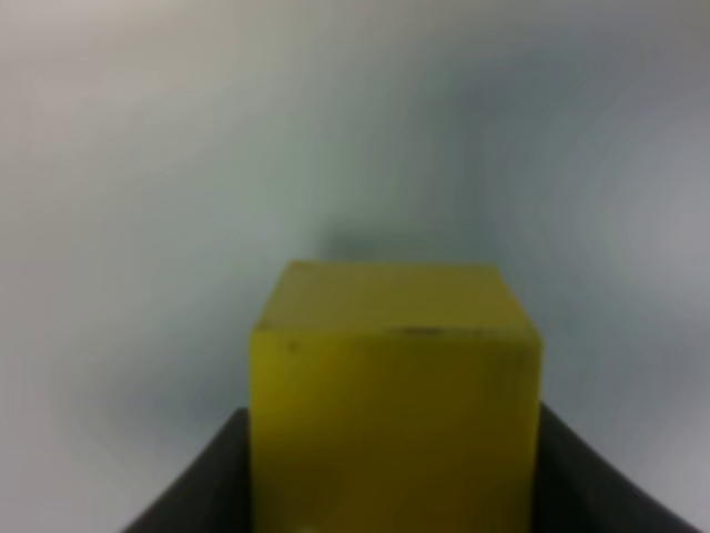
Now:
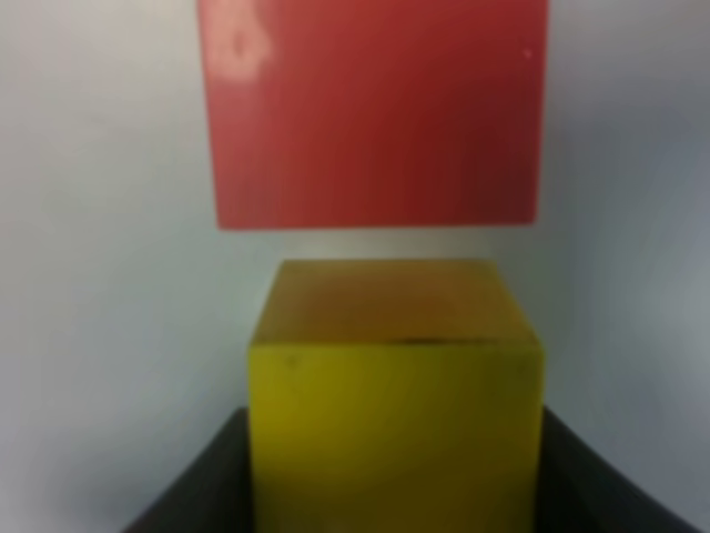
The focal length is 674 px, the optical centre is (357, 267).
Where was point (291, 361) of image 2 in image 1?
moved
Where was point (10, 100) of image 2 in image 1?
out of view
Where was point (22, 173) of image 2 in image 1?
out of view
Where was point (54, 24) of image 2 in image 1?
out of view
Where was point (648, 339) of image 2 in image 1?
out of view
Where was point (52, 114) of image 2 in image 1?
out of view
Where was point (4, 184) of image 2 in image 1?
out of view
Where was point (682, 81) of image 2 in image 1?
out of view
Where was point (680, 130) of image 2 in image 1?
out of view
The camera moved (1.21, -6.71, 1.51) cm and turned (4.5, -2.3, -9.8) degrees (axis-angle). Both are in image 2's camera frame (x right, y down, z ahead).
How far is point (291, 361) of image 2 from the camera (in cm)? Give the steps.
Match in image 1: it moved, so can't triangulate
Depth by eye ≈ 9.4 cm
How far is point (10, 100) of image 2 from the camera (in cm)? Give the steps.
Match in image 1: out of view, so can't triangulate
Depth by eye ≈ 10.7 cm
